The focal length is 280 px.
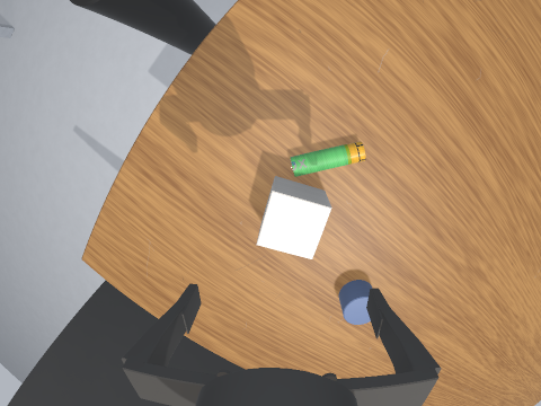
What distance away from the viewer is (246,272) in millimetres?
299

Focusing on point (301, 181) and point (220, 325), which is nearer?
point (301, 181)

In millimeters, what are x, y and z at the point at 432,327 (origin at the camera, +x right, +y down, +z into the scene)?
(219, 173, 317)

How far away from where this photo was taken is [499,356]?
34.5 cm

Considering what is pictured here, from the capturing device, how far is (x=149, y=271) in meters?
0.31

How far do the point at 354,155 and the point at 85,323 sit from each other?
0.61m

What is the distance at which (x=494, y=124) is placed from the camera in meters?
0.23

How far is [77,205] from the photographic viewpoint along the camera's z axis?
48.56 inches

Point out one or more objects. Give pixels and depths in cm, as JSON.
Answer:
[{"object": "cylinder", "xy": [355, 301], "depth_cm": 26.6}, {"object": "block", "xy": [294, 218], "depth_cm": 22.2}, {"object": "battery", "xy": [328, 158], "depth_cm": 23.5}]

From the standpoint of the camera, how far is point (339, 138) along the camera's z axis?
24.6cm

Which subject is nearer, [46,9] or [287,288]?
[287,288]

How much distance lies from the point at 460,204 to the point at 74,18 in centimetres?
159.5

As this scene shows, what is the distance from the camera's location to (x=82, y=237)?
1.29 metres

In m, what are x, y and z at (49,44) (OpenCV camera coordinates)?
(-1.139, -0.784, 0.963)

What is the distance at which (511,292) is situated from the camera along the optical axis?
0.29 meters

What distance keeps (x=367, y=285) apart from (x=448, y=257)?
0.10 metres

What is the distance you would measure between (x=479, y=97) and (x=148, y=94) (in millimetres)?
1145
